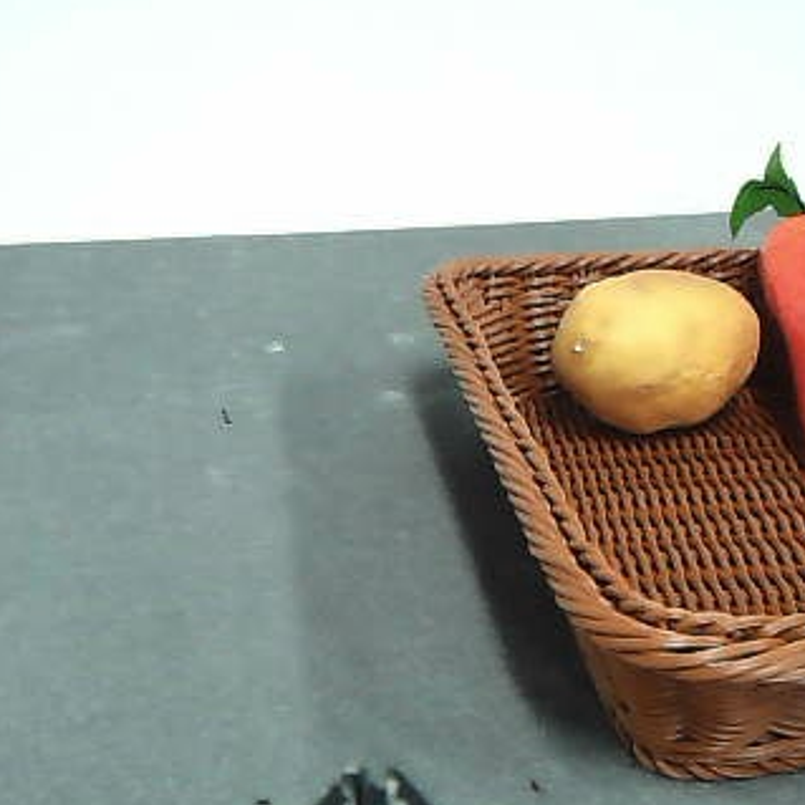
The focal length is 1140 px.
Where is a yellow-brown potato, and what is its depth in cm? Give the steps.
Position in the image: (652, 346)
Opposite edges: (551, 352), (755, 352)
Span in pixels = 755 − 551 = 204 px
True span ≈ 7.9 cm
Distance from the camera = focal length × true span / span in pixels = 1140 × 7.9 / 204 = 44.1 cm
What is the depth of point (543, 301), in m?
0.498
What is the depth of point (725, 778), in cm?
31.3
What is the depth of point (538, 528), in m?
0.305
